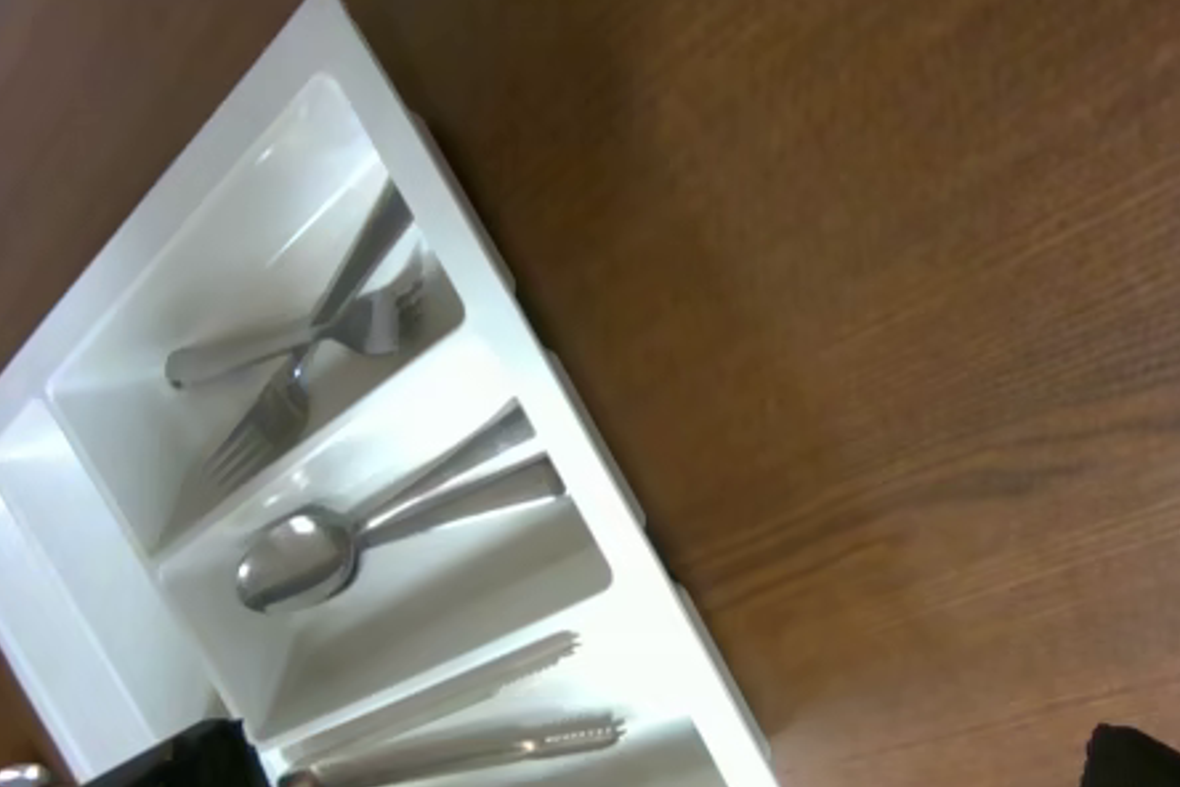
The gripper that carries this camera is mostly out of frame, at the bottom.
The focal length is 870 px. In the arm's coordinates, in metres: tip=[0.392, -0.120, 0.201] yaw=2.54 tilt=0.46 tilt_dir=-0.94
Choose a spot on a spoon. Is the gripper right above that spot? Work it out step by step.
Spoon: pixel (370, 320)
Where the gripper would land: (939, 394)
Offset right in the image ~ -0.225 m
Offset up in the image ~ 0.011 m
Image right, in the arm's axes = (cos(yaw), sin(yaw)) = (cos(2.54), sin(2.54)) = (-0.824, 0.566)
Image up, in the arm's axes = (-sin(yaw), cos(yaw)) = (-0.566, -0.824)
Move = offset right * image right + offset up * image up = -0.225 * (-0.824, 0.566) + 0.011 * (-0.566, -0.824) = (0.179, -0.136) m
Goal = tip + move = (0.392, -0.120) + (0.179, -0.136) = (0.571, -0.256) m
Length of the move = sqrt(0.179**2 + (-0.136)**2) = 0.225 m
Lined up (within 0.02 m)? 0.225 >= 0.02, so no
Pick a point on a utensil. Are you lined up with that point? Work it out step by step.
Utensil: pixel (301, 557)
Where the gripper would land: (939, 394)
Offset right in the image ~ -0.271 m
Offset up in the image ~ -0.100 m
Image right, in the arm's axes = (cos(yaw), sin(yaw)) = (cos(2.54), sin(2.54)) = (-0.824, 0.566)
Image up, in the arm's axes = (-sin(yaw), cos(yaw)) = (-0.566, -0.824)
Move = offset right * image right + offset up * image up = -0.271 * (-0.824, 0.566) + (-0.100) * (-0.566, -0.824) = (0.280, -0.071) m
Goal = tip + move = (0.392, -0.120) + (0.280, -0.071) = (0.672, -0.191) m
Length of the move = sqrt(0.280**2 + (-0.071)**2) = 0.289 m
Lined up (within 0.02 m)? 0.289 >= 0.02, so no
